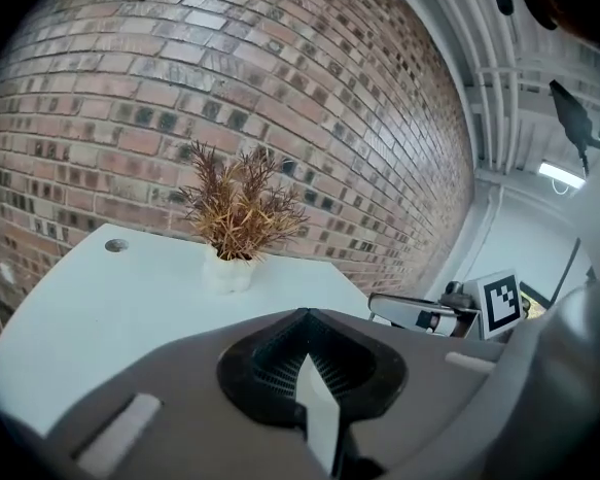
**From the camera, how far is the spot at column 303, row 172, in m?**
0.452

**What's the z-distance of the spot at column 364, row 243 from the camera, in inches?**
29.2

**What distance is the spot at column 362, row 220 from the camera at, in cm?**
66.3

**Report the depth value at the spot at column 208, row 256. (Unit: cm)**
26.7

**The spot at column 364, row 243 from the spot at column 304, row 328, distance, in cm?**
71.9

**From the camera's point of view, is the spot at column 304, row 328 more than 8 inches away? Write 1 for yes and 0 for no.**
0

